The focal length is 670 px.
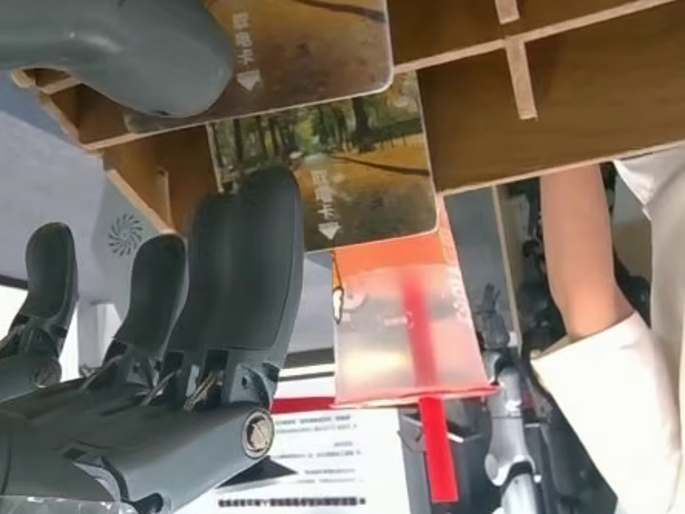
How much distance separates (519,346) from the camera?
197.9 centimetres

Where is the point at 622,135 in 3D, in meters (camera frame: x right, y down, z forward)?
(0.058, -0.026, 0.156)

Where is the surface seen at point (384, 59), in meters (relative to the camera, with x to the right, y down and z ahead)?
(0.007, -0.035, 0.124)

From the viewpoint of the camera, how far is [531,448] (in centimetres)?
183.8

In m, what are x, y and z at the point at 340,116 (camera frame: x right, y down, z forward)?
(-0.001, -0.034, 0.165)

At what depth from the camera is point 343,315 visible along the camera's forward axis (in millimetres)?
370

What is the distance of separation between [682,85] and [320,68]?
7.9 cm

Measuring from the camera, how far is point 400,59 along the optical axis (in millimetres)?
142

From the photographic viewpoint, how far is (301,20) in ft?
0.411

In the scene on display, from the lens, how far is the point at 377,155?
0.165 meters

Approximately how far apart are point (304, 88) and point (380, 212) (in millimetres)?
48

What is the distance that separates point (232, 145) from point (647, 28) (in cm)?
9.6

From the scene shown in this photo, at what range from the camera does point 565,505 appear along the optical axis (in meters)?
1.839

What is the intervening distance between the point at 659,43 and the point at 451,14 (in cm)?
4.8

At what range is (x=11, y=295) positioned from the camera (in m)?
2.869

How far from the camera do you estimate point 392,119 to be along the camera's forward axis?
0.164 metres
